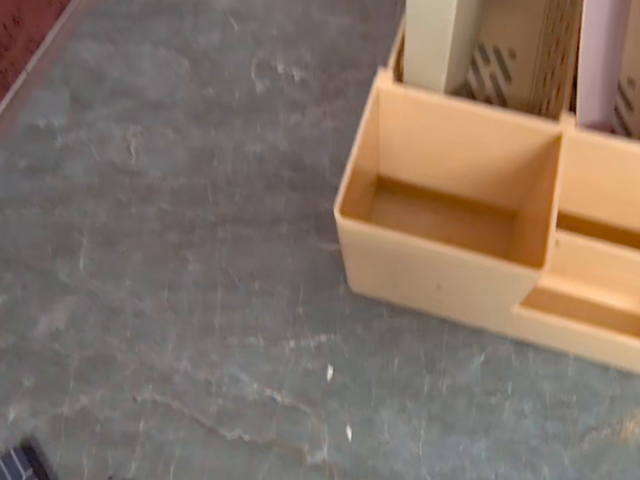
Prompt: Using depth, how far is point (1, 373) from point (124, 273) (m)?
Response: 0.072 m

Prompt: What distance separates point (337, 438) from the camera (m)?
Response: 0.260 m

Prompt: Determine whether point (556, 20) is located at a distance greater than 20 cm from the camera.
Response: yep

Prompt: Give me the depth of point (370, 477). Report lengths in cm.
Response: 25.2 cm

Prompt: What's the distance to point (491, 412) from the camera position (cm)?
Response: 25.5 cm

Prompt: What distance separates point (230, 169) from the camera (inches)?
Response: 12.7 in

